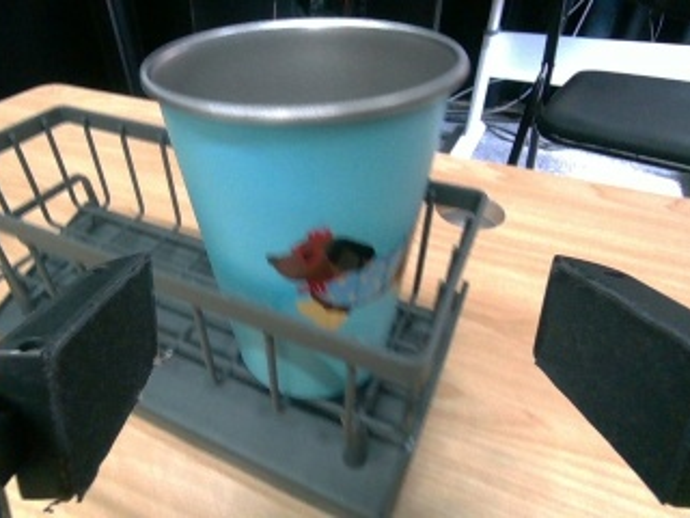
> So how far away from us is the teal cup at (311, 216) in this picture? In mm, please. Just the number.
115
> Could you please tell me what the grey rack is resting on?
The grey rack is resting on a light wooden table.
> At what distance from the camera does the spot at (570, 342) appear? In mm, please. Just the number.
86
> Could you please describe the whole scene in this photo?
A blue cup with a colourful cartoon animal on its side stands in a dark grey wire-style rack on a light wooden table. Two dark gripper jaws show at the left and right edges of the view. A chair with a black seat and some cables can be seen in the background.
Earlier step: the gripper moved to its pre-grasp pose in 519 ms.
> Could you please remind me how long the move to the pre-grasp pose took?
519 ms
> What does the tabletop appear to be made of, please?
Wood, or a wood-look laminate
